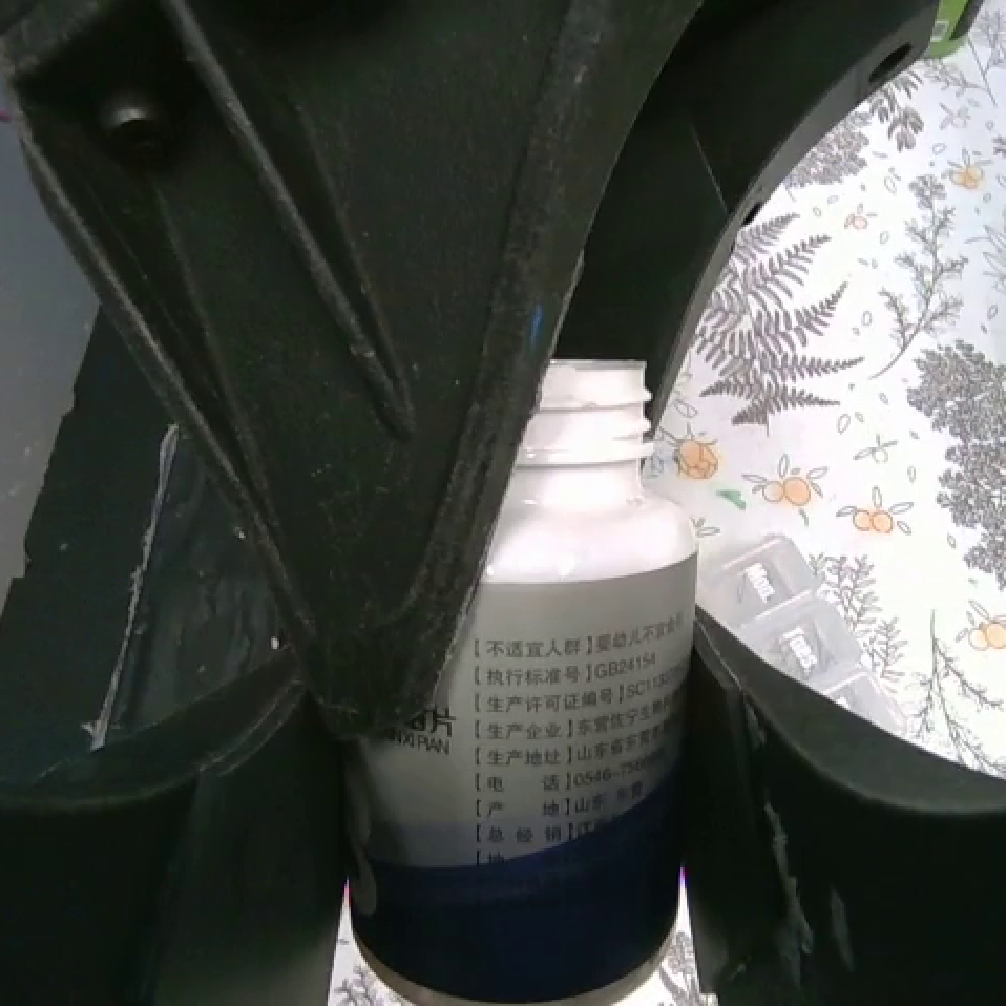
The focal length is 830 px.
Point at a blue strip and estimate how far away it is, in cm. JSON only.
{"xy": [542, 927], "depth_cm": 10.1}
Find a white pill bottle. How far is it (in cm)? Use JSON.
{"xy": [515, 818], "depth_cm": 9.9}
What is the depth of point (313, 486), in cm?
9.0
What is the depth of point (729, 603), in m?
0.31
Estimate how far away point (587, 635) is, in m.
0.10
